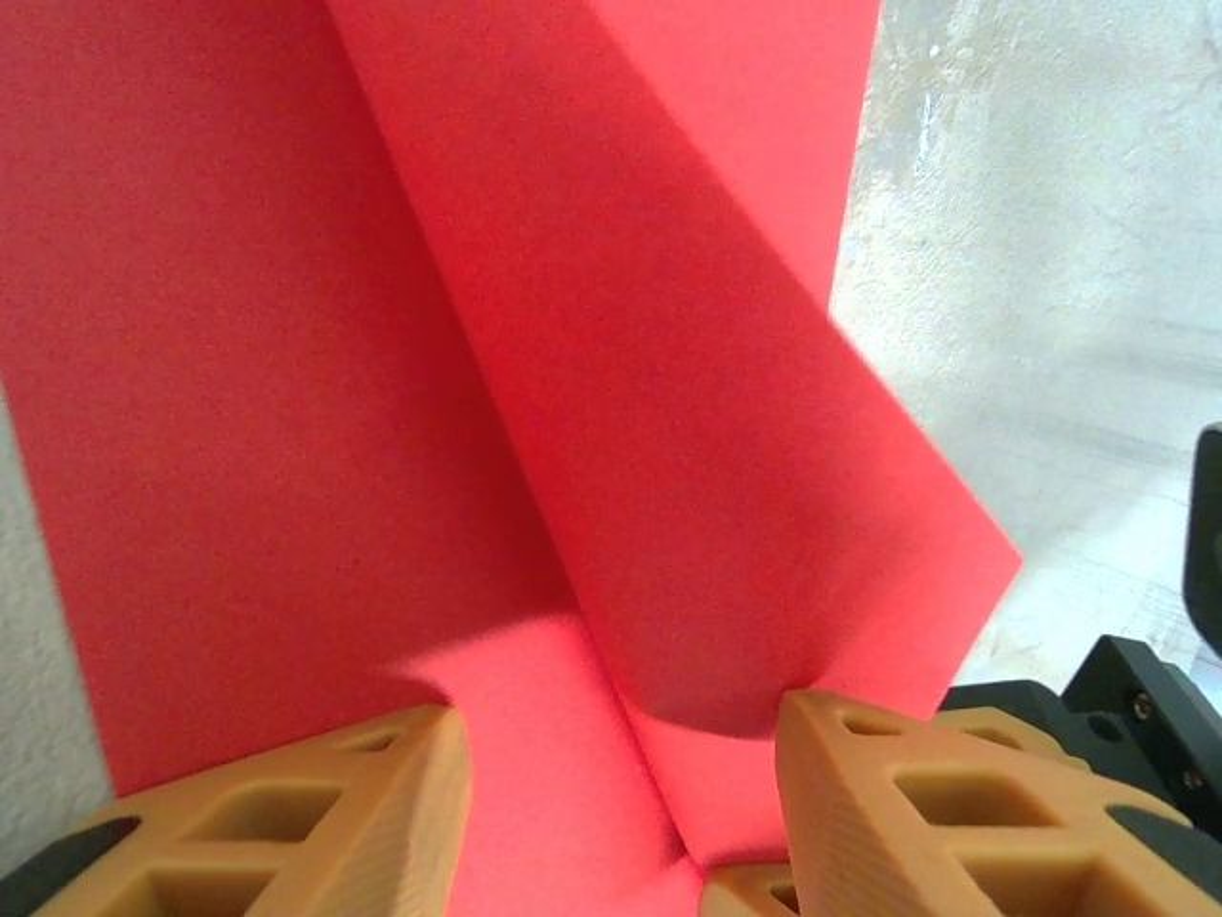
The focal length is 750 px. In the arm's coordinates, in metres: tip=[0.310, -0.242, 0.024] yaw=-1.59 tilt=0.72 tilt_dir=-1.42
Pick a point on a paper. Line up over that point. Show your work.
Paper: at (573, 383)
Going straight down, the gripper lands at: (568, 693)
Offset right in the image ≈ -0.003 m
Offset up in the image ≈ 0.044 m
Image right, in the arm's axes = (cos(yaw), sin(yaw)) = (cos(-1.59), sin(-1.59)) = (-0.019, -1.000)
Image up, in the arm's axes = (-sin(yaw), cos(yaw)) = (1.000, -0.019)
Move = offset right × image right + offset up × image up = -0.003 × (-0.019, -1.000) + 0.044 × (1.000, -0.019) = (0.044, 0.002) m
Target = tip + move = (0.310, -0.242) + (0.044, 0.002) = (0.354, -0.240) m
Length of the move = √(0.044² + 0.002²) = 0.044 m
Lined up before moving (within 0.02 m)? 0.044 ≥ 0.02, so no
